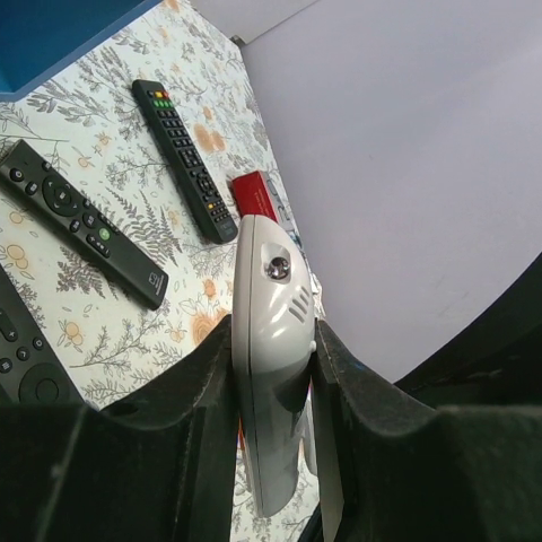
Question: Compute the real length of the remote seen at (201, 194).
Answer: Approx. 0.182 meters.

